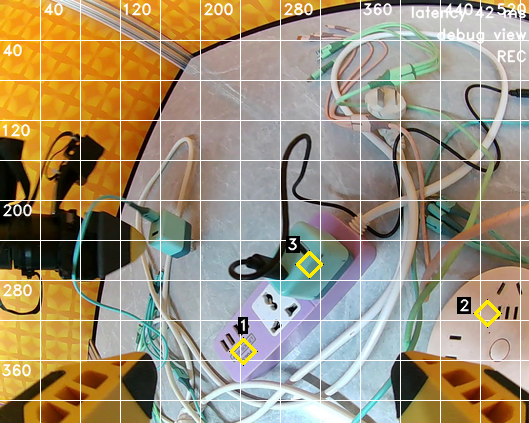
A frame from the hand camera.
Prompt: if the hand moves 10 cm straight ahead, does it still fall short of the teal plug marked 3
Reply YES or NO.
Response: NO.

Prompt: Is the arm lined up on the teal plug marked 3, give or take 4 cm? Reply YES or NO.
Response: YES.

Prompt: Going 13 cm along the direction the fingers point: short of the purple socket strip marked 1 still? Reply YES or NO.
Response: NO.

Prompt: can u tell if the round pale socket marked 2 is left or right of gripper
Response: Right.

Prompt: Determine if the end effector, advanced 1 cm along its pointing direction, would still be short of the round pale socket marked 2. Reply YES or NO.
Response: YES.

